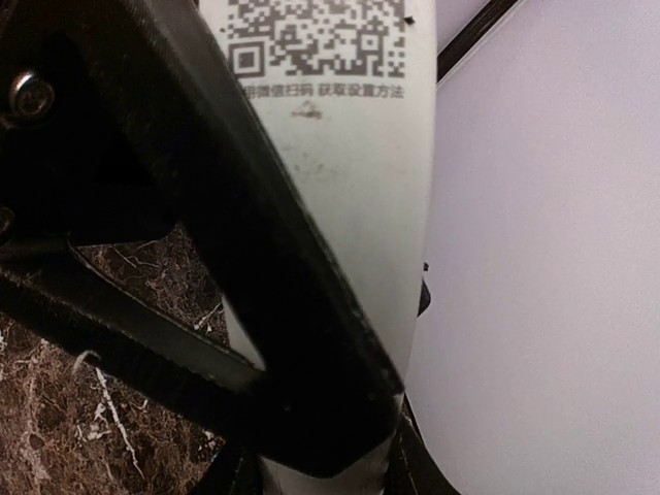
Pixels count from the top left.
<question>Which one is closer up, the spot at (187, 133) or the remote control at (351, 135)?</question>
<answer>The spot at (187, 133).</answer>
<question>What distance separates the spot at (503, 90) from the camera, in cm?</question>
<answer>Approximately 55.7 centimeters.</answer>
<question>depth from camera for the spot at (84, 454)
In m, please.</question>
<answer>Approximately 0.262 meters.</answer>
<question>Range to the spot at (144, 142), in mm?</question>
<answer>Approximately 32 millimeters.</answer>
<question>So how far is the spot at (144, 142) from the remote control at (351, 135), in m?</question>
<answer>Approximately 0.031 meters.</answer>
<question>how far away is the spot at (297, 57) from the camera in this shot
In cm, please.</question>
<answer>Approximately 4.8 centimeters.</answer>
